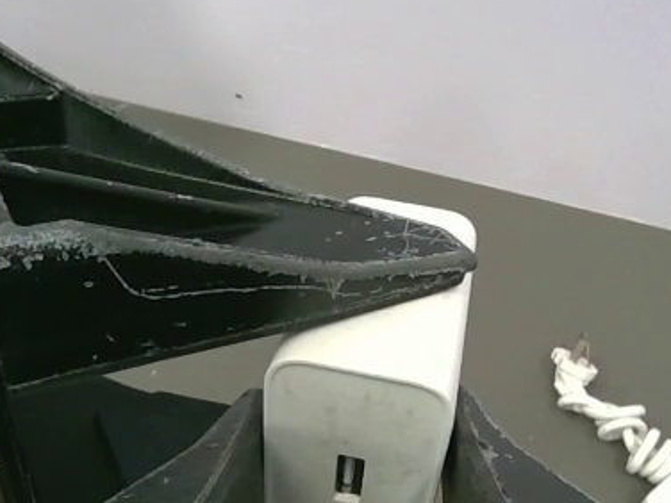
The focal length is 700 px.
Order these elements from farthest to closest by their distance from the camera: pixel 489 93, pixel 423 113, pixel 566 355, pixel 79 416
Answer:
pixel 423 113 → pixel 489 93 → pixel 566 355 → pixel 79 416

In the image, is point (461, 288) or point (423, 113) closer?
point (461, 288)

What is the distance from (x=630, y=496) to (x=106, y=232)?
0.42 m

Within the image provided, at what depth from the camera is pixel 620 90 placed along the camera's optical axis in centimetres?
54.9

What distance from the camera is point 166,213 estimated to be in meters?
0.12

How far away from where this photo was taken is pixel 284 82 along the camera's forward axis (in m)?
0.68

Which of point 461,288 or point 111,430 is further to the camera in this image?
point 111,430

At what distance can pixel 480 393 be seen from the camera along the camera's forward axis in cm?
48.1

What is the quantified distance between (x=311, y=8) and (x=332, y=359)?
55.7 cm

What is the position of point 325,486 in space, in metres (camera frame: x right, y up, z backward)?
(-0.002, -0.041, -0.120)

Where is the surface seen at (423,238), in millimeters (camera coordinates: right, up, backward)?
(17, 2, -130)

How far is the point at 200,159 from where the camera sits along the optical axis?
140 mm

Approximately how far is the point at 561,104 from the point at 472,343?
21.7 cm

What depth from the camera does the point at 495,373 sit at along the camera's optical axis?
0.49 meters

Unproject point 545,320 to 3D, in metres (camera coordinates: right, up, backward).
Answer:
(0.162, -0.053, -0.529)

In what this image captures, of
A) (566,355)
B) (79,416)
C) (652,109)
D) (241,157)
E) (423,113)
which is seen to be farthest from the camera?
(241,157)

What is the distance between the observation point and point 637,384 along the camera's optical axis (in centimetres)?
48.1

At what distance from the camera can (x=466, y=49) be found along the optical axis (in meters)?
0.58

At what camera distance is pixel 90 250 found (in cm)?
8.9

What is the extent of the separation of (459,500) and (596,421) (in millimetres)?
374

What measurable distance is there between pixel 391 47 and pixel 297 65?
9.9 cm

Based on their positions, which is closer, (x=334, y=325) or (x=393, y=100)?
(x=334, y=325)

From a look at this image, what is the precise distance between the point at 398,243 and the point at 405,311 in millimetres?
13
